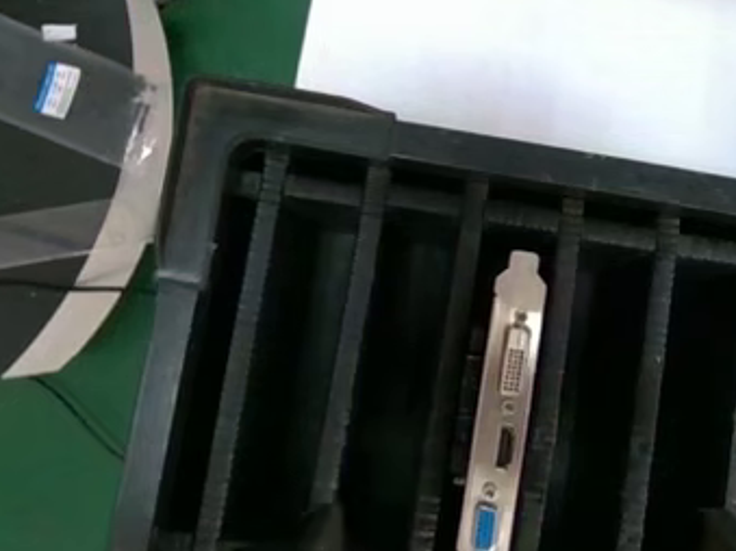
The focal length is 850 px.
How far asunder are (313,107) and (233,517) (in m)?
0.169

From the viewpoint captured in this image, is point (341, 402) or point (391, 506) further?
point (391, 506)

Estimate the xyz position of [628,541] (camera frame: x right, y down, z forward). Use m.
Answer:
(0.104, 0.106, 0.339)

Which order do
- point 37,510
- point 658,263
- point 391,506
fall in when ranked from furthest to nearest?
point 37,510
point 391,506
point 658,263

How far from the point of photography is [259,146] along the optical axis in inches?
14.27

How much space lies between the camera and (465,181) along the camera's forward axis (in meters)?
0.346

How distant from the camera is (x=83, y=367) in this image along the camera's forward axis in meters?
1.148

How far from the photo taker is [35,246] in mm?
927

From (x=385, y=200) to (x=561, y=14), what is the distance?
0.606 feet

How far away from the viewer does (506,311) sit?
340mm

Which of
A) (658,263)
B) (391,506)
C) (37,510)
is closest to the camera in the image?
(658,263)

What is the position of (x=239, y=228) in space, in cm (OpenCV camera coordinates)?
(-5.5, -2.1, 38.0)

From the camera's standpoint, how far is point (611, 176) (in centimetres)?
32.8

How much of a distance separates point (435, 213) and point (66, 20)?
0.711 meters

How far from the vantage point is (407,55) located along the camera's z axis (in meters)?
0.464

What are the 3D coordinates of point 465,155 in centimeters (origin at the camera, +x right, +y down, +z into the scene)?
(3.9, -4.9, 33.9)

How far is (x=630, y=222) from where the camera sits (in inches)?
13.68

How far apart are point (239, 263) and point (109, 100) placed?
0.611 meters

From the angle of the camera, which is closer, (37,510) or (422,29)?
(422,29)

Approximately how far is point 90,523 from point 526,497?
93.5 centimetres

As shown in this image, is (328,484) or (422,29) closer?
(328,484)

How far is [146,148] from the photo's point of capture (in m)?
0.926

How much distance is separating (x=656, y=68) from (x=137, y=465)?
331 mm
